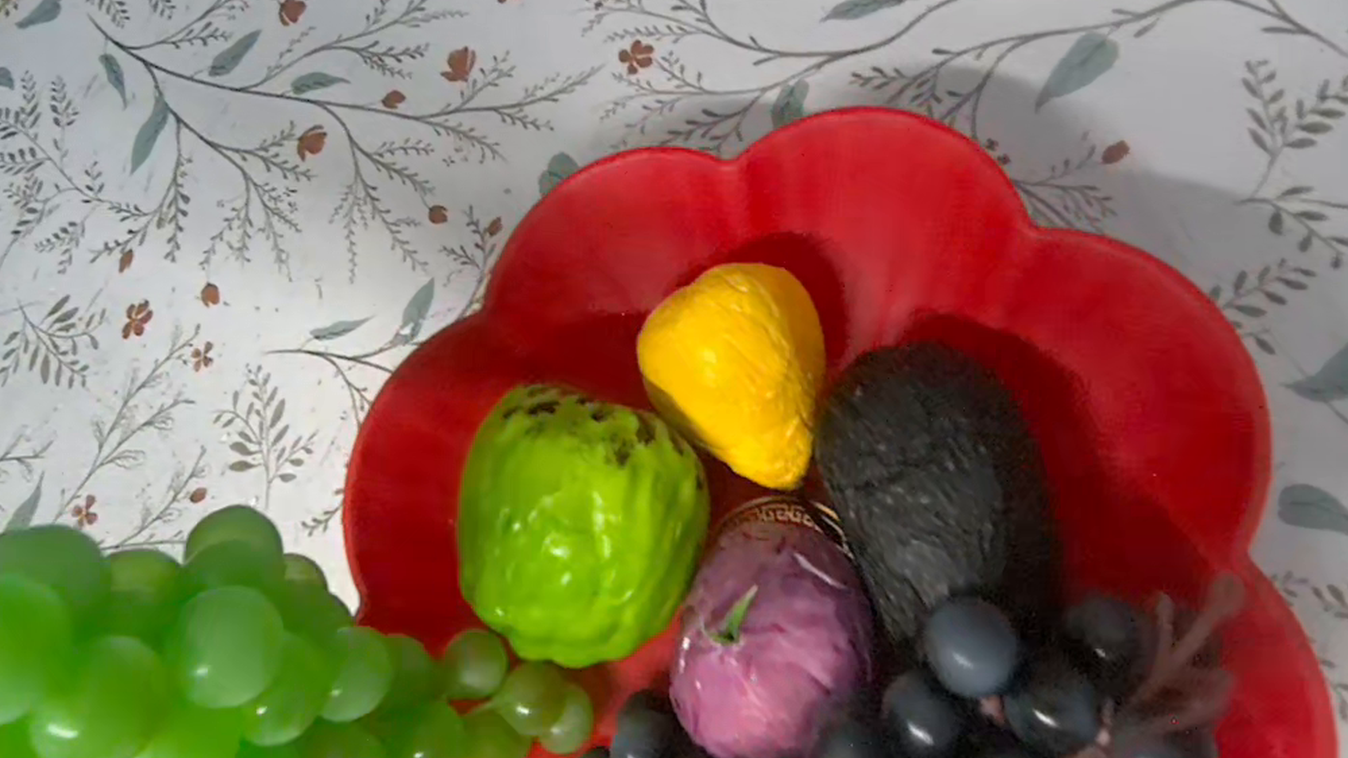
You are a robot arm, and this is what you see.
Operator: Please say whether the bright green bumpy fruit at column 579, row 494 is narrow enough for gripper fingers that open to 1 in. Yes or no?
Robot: no
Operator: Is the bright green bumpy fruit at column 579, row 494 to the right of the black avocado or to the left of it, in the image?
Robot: left
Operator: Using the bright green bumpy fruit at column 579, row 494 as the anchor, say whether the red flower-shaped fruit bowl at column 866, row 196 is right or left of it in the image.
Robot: right
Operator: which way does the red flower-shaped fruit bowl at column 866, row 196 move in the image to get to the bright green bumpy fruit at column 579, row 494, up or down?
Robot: down
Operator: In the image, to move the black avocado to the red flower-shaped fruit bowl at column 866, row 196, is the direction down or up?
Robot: up
